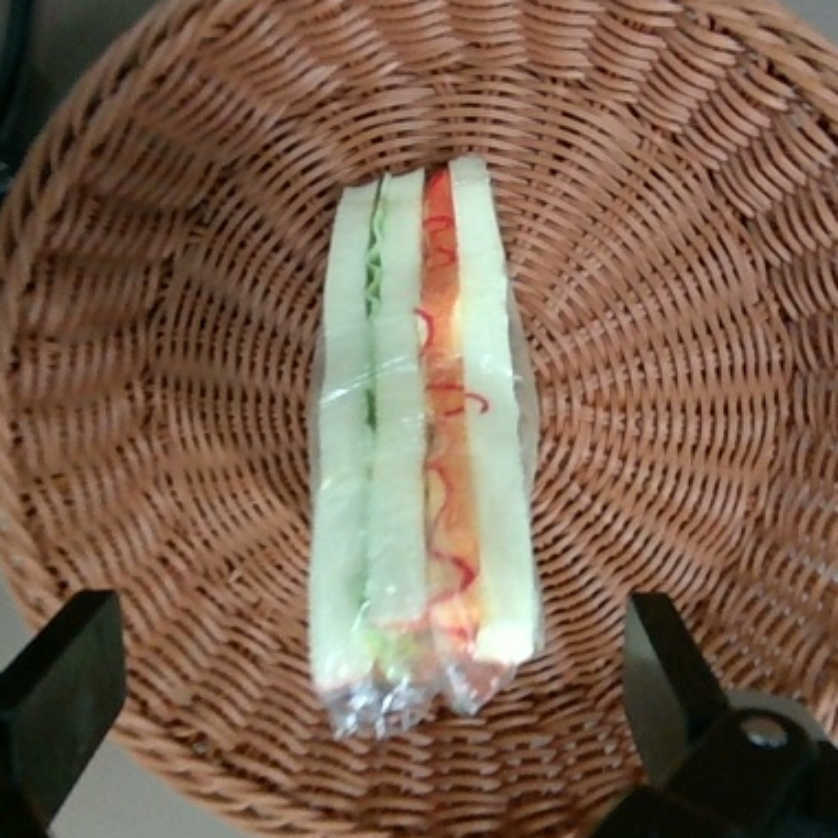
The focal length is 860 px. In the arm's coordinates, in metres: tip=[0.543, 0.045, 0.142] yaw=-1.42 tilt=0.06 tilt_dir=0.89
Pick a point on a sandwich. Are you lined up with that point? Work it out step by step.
Sandwich: at (416, 476)
Going straight down, the gripper lands at: (390, 562)
Offset right in the image ≈ 0.005 m
Offset up in the image ≈ 0.014 m
Image right, in the arm's axes = (cos(yaw), sin(yaw)) = (cos(-1.42), sin(-1.42)) = (0.150, -0.989)
Image up, in the arm's axes = (-sin(yaw), cos(yaw)) = (0.989, 0.150)
Move = offset right × image right + offset up × image up = 0.005 × (0.150, -0.989) + 0.014 × (0.989, 0.150) = (0.015, -0.003) m
Goal = tip + move = (0.543, 0.045) + (0.015, -0.003) = (0.558, 0.042) m
Length of the move = √(0.015² + (-0.003)²) = 0.015 m
Lined up (within 0.02 m)? 0.015 < 0.02, so yes
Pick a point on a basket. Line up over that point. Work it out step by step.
Basket: at (768, 210)
Going straight down, the gripper lands at: (390, 562)
Offset right in the image ≈ 0.111 m
Offset up in the image ≈ 0.076 m
Image right, in the arm's axes = (cos(yaw), sin(yaw)) = (cos(-1.42), sin(-1.42)) = (0.150, -0.989)
Image up, in the arm's axes = (-sin(yaw), cos(yaw)) = (0.989, 0.150)
Move = offset right × image right + offset up × image up = 0.111 × (0.150, -0.989) + 0.076 × (0.989, 0.150) = (0.092, -0.098) m
Goal = tip + move = (0.543, 0.045) + (0.092, -0.098) = (0.635, -0.053) m
Length of the move = √(0.092² + (-0.098)²) = 0.134 m
Already lined up (within 0.02 m)? 0.134 ≥ 0.02, so no
